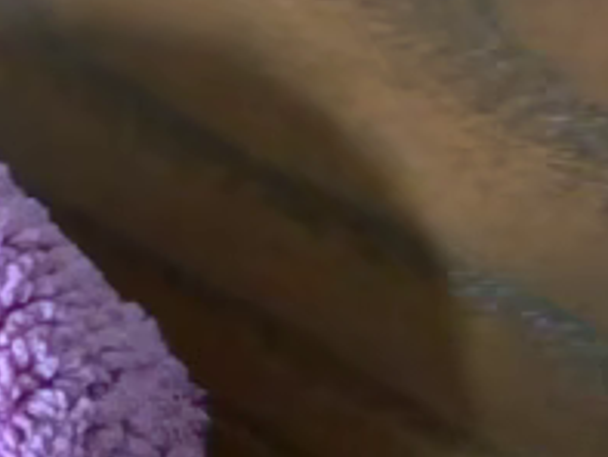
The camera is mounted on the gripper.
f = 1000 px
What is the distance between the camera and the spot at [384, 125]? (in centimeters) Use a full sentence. The depth of the spot at [384, 125] is 11.2 centimeters.
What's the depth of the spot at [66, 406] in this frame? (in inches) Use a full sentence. The estimated depth of the spot at [66, 406] from the camera is 3.9 inches.
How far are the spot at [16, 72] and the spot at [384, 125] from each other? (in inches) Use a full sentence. The Euclidean distance from the spot at [16, 72] to the spot at [384, 125] measures 2.4 inches.
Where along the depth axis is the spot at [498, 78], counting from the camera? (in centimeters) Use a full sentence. Looking through the camera, the spot at [498, 78] is about 10.7 centimeters away.
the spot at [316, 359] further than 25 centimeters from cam no
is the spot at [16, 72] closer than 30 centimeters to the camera yes
